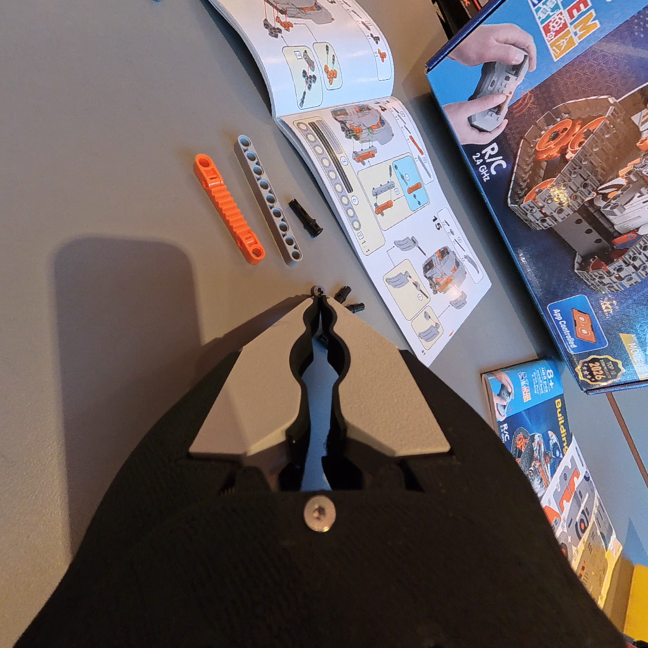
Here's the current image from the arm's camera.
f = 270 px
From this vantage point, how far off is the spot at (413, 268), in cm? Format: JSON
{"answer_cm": 20.0}
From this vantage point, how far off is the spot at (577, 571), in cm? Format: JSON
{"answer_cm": 23.2}
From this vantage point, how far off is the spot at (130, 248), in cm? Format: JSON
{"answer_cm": 11.5}
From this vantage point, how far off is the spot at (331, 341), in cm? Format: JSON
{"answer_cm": 10.4}
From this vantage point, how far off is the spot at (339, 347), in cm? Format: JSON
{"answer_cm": 10.0}
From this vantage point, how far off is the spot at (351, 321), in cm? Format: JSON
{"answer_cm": 11.2}
